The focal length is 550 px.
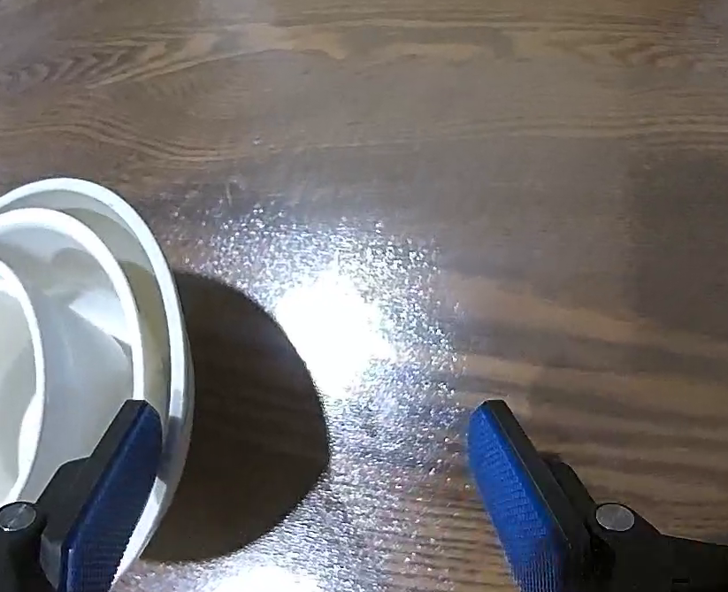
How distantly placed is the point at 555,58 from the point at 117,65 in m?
0.217

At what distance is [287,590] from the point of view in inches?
5.95

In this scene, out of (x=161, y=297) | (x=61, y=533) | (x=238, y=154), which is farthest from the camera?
(x=238, y=154)

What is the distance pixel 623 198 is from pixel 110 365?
0.540 ft

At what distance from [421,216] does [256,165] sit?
69mm

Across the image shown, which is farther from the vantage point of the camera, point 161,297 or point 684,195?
point 684,195

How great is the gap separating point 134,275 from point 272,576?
101mm

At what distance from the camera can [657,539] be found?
73mm

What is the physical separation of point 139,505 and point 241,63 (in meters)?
0.194

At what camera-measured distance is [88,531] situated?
0.075 metres

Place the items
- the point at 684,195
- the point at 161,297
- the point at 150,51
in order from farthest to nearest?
the point at 150,51
the point at 684,195
the point at 161,297

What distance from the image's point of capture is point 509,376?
6.18 inches

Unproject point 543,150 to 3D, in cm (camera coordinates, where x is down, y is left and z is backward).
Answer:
(-4.9, -6.2, -17.6)

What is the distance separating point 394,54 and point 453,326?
4.48 inches

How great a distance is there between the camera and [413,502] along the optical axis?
15.2 cm

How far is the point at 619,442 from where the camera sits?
0.143 metres

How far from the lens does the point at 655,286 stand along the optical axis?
15.4 centimetres

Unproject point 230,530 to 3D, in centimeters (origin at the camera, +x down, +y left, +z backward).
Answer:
(7.6, 4.2, -16.1)

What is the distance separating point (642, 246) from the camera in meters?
0.158

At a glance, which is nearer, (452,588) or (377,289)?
(452,588)

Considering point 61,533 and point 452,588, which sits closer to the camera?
point 61,533

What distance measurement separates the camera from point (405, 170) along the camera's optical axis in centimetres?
18.7

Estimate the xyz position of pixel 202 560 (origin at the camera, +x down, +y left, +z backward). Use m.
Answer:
(0.088, 0.051, -0.160)
